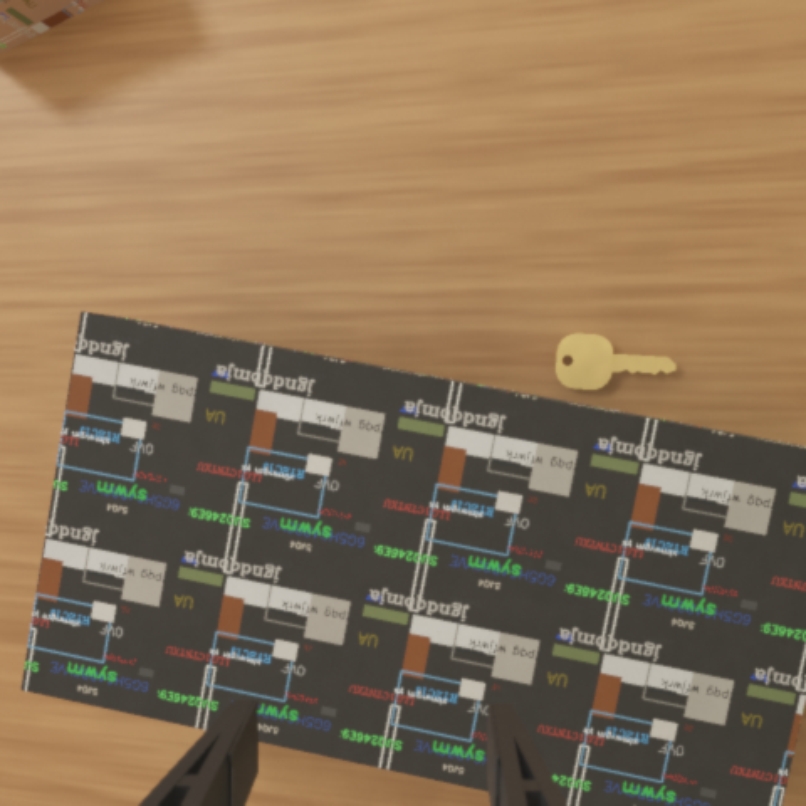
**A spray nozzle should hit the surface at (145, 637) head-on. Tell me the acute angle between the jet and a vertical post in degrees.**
roughly 8°

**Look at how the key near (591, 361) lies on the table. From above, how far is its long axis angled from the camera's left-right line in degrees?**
roughly 4°

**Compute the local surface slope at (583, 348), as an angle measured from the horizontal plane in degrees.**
roughly 0°

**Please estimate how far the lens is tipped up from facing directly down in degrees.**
roughly 14°

